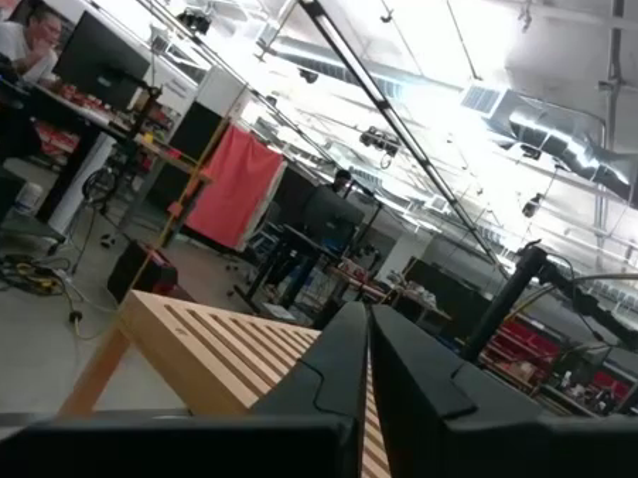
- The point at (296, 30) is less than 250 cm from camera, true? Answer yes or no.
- no
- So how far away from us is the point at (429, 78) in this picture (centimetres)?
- From the viewpoint of this photo, the point at (429, 78) is 468 cm away.
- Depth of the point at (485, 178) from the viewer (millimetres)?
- The depth of the point at (485, 178) is 5147 mm.
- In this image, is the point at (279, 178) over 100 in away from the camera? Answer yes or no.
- yes
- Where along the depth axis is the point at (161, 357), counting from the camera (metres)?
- Looking through the camera, the point at (161, 357) is about 0.30 m away.
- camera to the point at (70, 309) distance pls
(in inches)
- The distance between the lens and the point at (70, 309) is 104 in.
